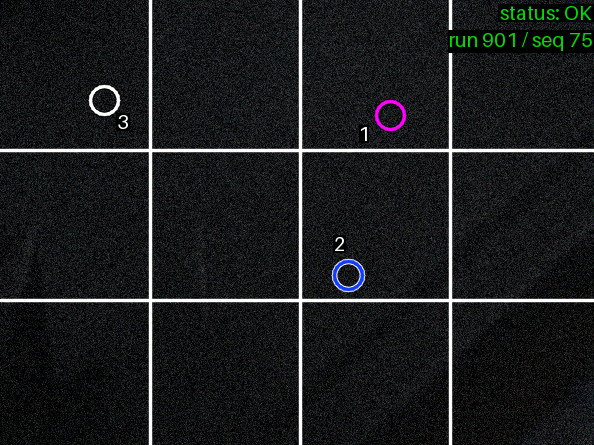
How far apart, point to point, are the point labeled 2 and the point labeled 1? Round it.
Around 2 centimetres
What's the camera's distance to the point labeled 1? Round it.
Around 9 centimetres
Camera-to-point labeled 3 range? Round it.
Around 12 centimetres
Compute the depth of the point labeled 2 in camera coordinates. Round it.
Around 9 centimetres
